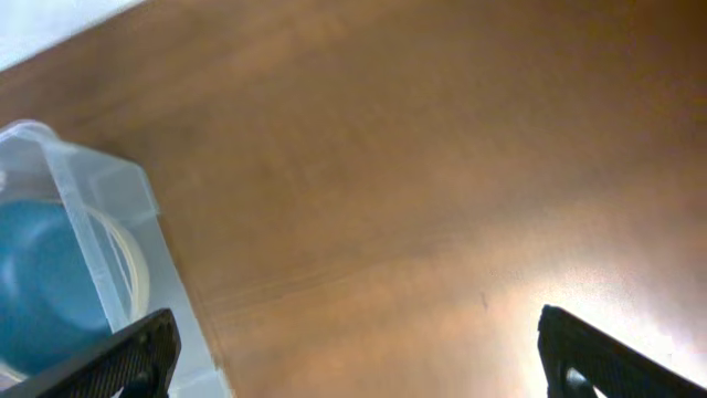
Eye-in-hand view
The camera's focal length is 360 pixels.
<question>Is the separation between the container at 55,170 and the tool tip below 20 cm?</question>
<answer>No.</answer>
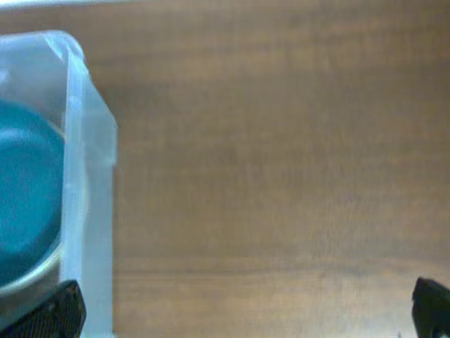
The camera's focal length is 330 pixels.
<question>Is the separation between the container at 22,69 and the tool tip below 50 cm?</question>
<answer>Yes.</answer>
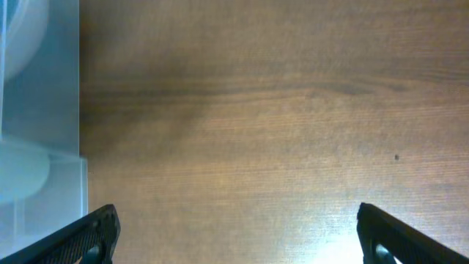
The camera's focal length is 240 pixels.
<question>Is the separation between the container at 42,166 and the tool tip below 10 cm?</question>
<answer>No.</answer>
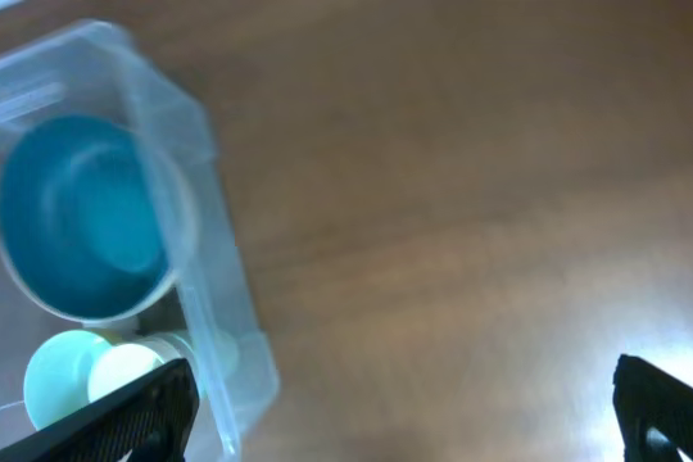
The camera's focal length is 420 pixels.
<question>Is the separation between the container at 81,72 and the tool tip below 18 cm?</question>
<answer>No.</answer>
